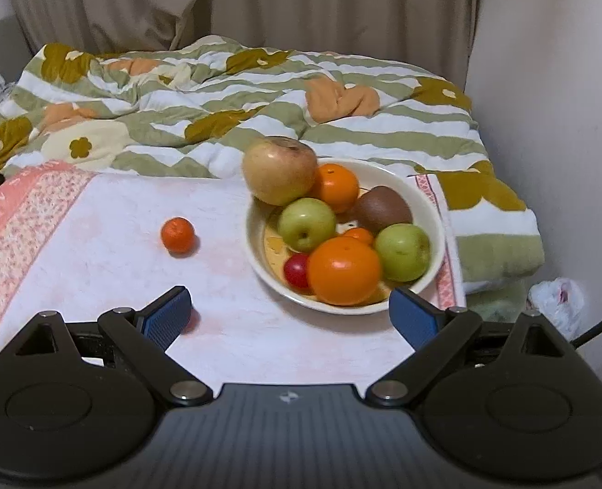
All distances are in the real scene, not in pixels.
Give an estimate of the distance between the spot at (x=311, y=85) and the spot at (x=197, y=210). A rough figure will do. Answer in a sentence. The spot at (x=197, y=210) lies at a distance from the spot at (x=311, y=85) of about 26 inches.
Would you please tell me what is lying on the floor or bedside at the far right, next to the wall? It looks like a crumpled white plastic bag.
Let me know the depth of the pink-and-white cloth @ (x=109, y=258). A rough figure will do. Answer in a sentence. Along the camera's viewing axis, the pink-and-white cloth @ (x=109, y=258) is 13 inches out.
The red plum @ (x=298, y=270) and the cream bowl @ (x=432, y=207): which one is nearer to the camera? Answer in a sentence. When the red plum @ (x=298, y=270) and the cream bowl @ (x=432, y=207) are compared by distance to the camera, the closer is the red plum.
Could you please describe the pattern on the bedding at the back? It has green and white stripes with flower shapes in mustard yellow, orange and cream.
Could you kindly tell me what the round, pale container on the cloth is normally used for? It is a bowl, normally used for holding or serving food.
